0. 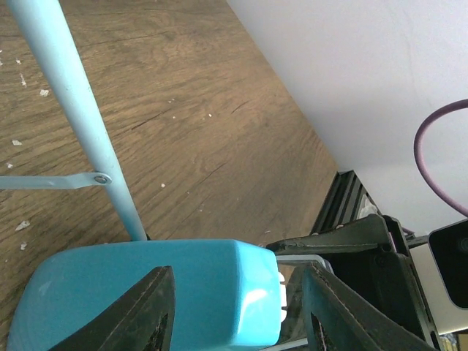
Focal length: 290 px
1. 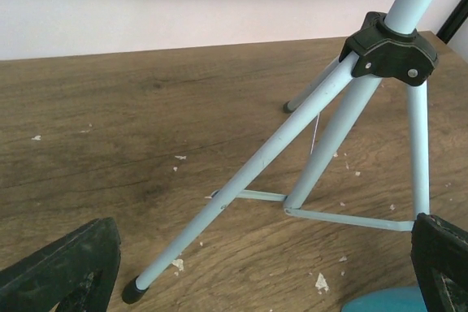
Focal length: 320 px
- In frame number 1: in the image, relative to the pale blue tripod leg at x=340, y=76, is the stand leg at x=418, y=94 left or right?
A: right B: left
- A
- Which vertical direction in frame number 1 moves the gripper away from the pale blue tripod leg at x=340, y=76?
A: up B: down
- B
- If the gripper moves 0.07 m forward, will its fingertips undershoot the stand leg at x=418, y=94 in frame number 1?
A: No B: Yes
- B
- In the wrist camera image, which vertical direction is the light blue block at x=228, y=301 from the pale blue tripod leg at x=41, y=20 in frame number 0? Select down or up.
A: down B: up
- A
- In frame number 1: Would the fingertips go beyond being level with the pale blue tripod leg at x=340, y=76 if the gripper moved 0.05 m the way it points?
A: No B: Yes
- A
